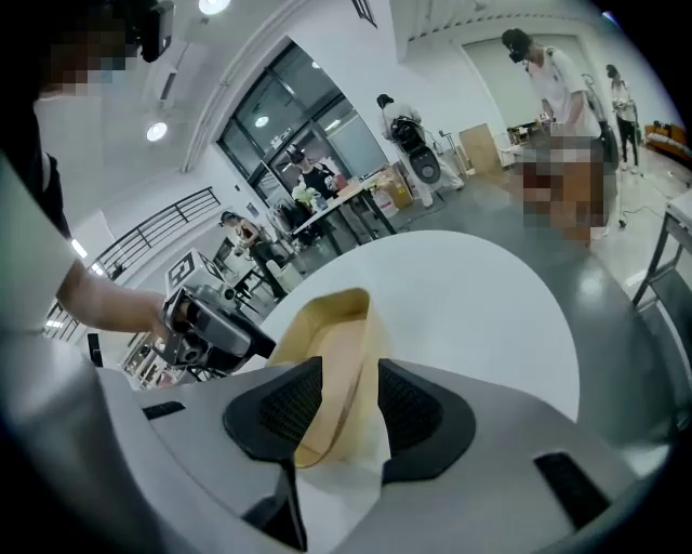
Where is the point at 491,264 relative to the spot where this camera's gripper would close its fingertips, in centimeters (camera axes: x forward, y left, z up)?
(3.9, -16.7, 6.9)

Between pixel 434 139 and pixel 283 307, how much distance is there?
11.058 ft

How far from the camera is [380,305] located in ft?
0.675

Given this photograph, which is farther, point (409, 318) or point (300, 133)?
point (300, 133)

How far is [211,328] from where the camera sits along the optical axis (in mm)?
147

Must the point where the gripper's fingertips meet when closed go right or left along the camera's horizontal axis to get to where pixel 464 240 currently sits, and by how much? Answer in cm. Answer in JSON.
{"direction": "right", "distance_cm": 17.2}

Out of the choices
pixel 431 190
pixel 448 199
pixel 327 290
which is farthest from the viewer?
pixel 431 190

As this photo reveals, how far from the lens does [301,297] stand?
1.210 feet

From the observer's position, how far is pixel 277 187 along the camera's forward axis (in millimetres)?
3907

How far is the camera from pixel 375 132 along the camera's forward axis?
2.554m

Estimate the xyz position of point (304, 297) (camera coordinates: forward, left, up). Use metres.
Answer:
(0.357, 0.094, -0.040)

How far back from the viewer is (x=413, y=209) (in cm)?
238.4

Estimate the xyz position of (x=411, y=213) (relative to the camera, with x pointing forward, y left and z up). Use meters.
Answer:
(2.304, -0.992, 1.001)

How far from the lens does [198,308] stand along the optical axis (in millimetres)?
152

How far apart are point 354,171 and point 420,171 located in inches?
84.27

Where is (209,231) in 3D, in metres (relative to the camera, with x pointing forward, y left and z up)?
(3.805, 3.957, 1.392)

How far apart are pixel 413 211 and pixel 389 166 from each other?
1.018m

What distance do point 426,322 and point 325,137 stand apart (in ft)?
14.094

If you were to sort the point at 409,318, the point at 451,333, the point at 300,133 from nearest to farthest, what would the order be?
the point at 451,333 → the point at 409,318 → the point at 300,133

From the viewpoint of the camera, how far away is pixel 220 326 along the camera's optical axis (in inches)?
5.93

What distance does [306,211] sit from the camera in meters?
4.097

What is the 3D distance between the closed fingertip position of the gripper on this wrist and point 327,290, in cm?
21.5

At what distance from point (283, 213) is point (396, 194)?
2874 millimetres

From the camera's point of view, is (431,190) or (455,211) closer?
(455,211)

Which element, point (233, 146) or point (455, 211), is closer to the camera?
point (455, 211)

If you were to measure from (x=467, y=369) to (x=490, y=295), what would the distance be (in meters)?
0.072
